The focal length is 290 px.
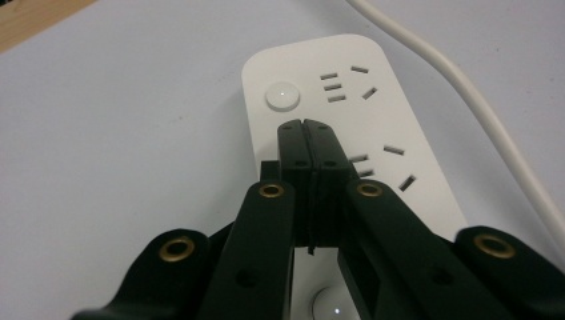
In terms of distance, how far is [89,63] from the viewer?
19.8cm

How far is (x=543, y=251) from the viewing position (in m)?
0.121

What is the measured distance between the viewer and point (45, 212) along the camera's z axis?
15.0cm

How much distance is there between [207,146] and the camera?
6.30 inches

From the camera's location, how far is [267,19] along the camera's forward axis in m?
0.203

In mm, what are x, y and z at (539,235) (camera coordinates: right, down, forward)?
(111, 33, 124)

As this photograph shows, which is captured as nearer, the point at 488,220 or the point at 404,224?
the point at 404,224

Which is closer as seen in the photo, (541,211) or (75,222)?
(541,211)

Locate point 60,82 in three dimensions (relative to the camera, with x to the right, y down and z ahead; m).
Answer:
(-0.149, -0.053, 0.193)

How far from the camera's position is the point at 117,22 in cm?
21.6

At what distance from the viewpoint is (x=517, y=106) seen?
0.510 ft

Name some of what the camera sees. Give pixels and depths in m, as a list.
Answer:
- power strip [347, 100]: 0.127 m

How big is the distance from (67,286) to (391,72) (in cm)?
17.8

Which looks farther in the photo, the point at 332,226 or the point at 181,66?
the point at 181,66

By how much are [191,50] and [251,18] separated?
0.049 m

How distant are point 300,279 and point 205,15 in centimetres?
19.8

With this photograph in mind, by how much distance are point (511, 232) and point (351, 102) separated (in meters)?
0.091

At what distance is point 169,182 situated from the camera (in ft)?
0.498
